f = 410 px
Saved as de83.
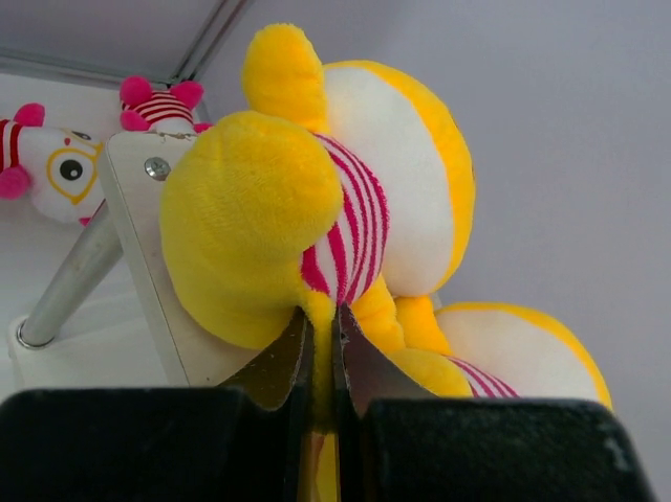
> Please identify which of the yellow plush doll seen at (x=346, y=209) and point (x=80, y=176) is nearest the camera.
the yellow plush doll seen at (x=346, y=209)
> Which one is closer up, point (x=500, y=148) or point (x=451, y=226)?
point (x=451, y=226)
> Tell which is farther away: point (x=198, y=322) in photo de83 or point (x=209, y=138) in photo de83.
point (x=198, y=322) in photo de83
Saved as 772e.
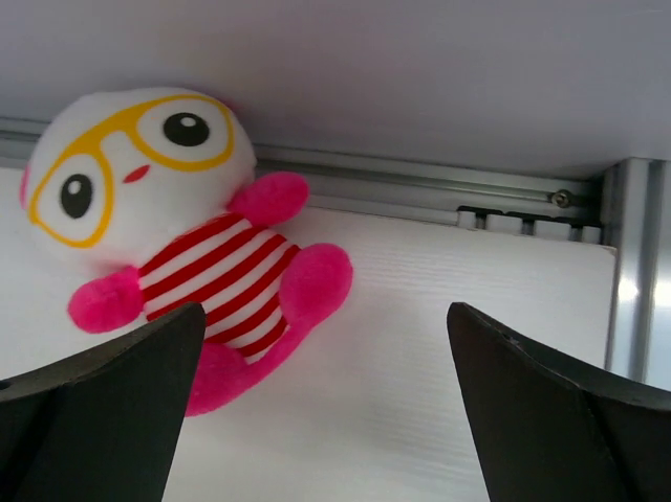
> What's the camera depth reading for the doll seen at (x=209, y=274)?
18.9 cm
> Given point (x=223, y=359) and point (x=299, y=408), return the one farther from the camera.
point (x=299, y=408)
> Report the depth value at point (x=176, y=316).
12.4 cm
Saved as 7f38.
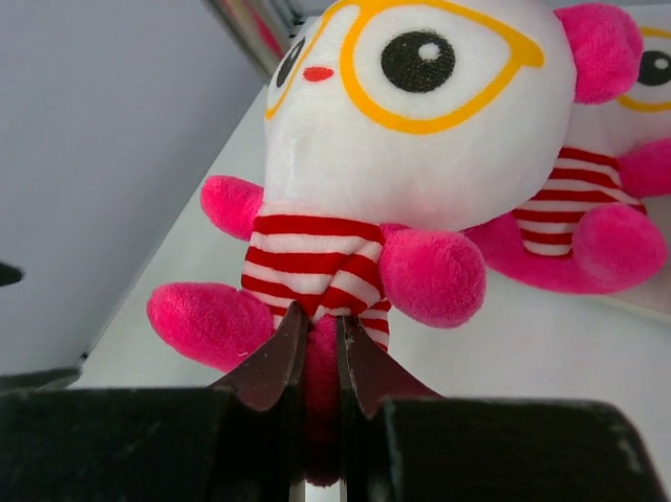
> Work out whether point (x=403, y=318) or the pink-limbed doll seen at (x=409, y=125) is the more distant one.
point (x=403, y=318)
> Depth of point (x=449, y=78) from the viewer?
12.2 cm
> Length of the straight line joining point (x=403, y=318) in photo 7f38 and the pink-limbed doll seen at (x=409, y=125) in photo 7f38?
27.7 cm
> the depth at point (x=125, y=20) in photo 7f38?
54.1 cm
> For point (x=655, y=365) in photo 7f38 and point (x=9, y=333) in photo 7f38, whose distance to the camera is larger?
point (x=9, y=333) in photo 7f38
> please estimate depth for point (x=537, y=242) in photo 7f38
24.0 cm
